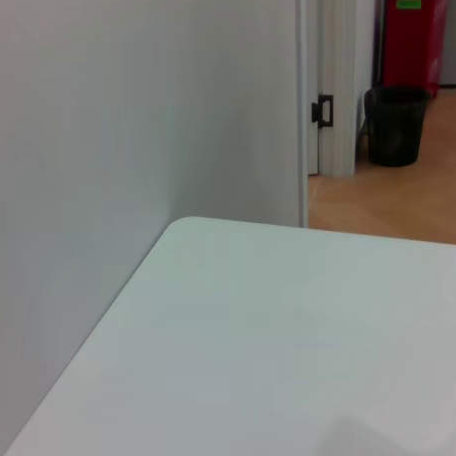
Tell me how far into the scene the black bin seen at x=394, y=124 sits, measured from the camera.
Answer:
8.4ft
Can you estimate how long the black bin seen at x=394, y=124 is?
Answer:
1.1ft
